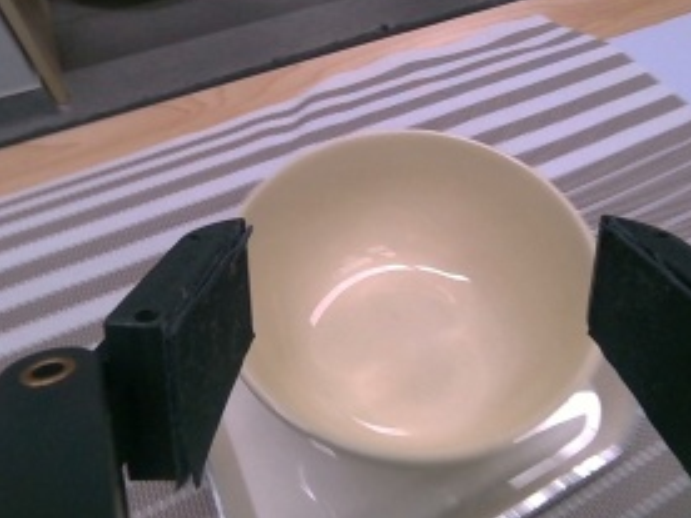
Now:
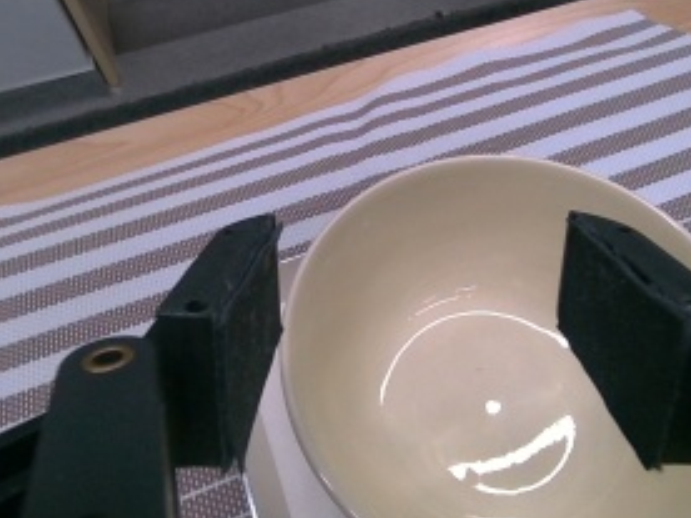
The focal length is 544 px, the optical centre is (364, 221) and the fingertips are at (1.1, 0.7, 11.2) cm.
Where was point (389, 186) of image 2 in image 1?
[309, 159]
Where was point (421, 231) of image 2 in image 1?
[338, 196]
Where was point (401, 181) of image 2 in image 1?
[321, 154]
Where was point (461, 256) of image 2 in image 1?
[376, 217]
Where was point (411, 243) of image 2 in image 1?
[330, 206]
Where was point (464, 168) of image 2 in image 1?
[381, 144]
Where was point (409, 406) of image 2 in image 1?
[333, 347]
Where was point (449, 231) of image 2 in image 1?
[363, 195]
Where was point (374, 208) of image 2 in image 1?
[295, 181]
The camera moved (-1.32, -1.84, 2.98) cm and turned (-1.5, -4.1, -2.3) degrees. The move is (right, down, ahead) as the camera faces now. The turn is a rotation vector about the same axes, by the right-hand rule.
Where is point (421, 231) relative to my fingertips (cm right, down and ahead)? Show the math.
Same point in image 1: (338, 196)
Lens distortion: small
With the camera's turn undone = (338, 196) rotated by (1.5, 4.1, 2.3) degrees = (378, 181)
Shift in y = 181 − 231 = -50 px
Pixels from centre = 181 − 221 = -40 px
Depth = (focal length × move down − pixels from centre × move ahead) ÷ shift = (544 × (-1.84) − (-40) × 2.98) ÷ (-50) = (-1000.96 − (-119.2)) ÷ (-50) = -881.76 ÷ (-50) = 17.6 cm
Right of the camera = (x − centre x) × depth ÷ focal length = (421 − 364) × 17.6 ÷ 544 = 1.8 cm
Down from the camera = (y − centre y) × depth ÷ focal length = (231 − 221) × 17.6 ÷ 544 = 0.3 cm
Offset = (right, down, depth) − fingertips = (1.8, 0.3, 17.6) − (1.1, 0.7, 11.2) = (0.7, -0.4, 6.4) cm
Between the fingers? no
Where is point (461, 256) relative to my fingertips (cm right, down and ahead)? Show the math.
Same point in image 1: (376, 217)
Lens distortion: small
With the camera's turn undone = (376, 217) rotated by (1.5, 4.1, 2.3) degrees = (416, 204)
Shift in y = 204 − 256 = -52 px
Pixels from centre = 204 − 221 = -17 px
Depth = (focal length × move down − pixels from centre × move ahead) ÷ shift = (544 × (-1.84) − (-17) × 2.98) ÷ (-52) = (-1000.96 − (-50.66)) ÷ (-52) = -950.3 ÷ (-52) = 18.3 cm
Right of the camera = (x − centre x) × depth ÷ focal length = (461 − 364) × 18.3 ÷ 544 = 3.3 cm
Down from the camera = (y − centre y) × depth ÷ focal length = (256 − 221) × 18.3 ÷ 544 = 1.2 cm
Offset = (right, down, depth) − fingertips = (3.3, 1.2, 18.3) − (1.1, 0.7, 11.2) = (2.2, 0.5, 7.1) cm
Between the fingers? no
